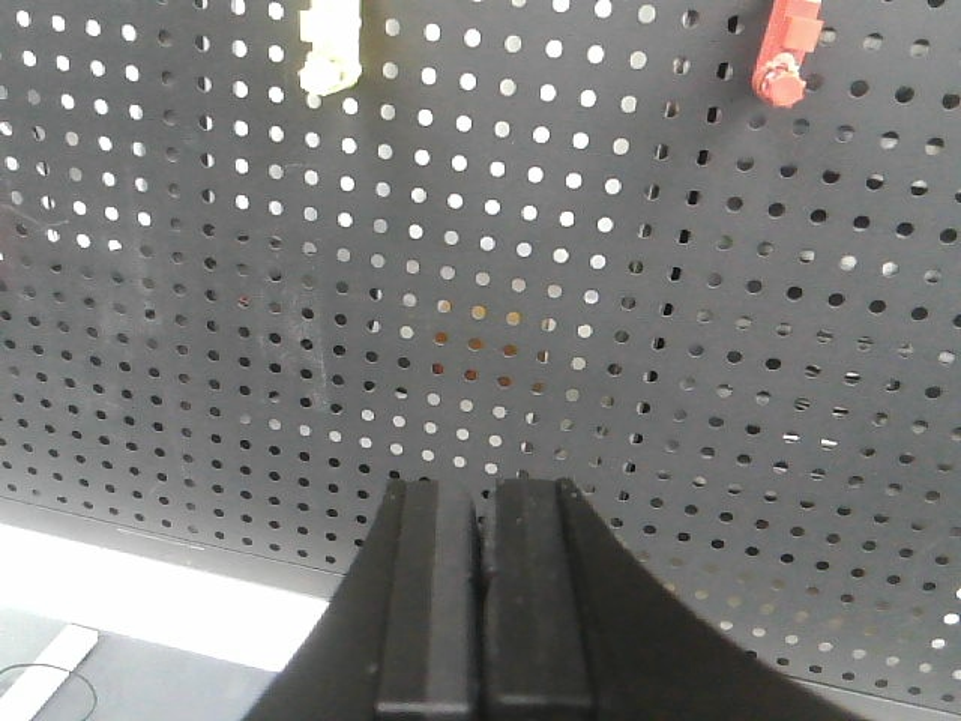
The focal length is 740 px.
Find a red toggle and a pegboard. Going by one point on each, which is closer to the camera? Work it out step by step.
Red toggle: at (792, 33), depth ≈ 25.1 cm
Pegboard: at (545, 251), depth ≈ 31.9 cm
Depths: 25.1 < 31.9
Answer: red toggle
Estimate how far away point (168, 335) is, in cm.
37.4
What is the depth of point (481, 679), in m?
0.072
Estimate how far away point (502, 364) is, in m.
0.344
